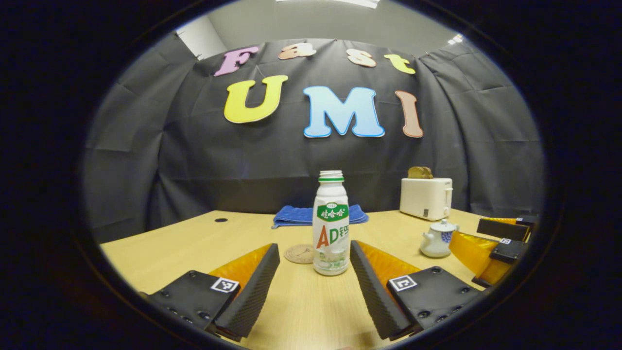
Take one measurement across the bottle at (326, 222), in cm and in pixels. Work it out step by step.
Real span ≈ 6.1 cm
Opposite edges: (312, 223), (349, 222)
Apparent span = √((349 - 312)² + (223 - 222)²) = 37 px
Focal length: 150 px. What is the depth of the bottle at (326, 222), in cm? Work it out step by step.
Distance from the camera = focal length × real span / apparent span = 150 × 6.1 / 37 = 24.7 cm
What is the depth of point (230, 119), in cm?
67.5
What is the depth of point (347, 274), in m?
0.233
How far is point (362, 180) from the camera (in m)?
0.681
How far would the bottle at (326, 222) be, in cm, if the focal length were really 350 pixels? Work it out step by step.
Distance from the camera = focal length × real span / apparent span = 350 × 6.1 / 37 = 57.7 cm
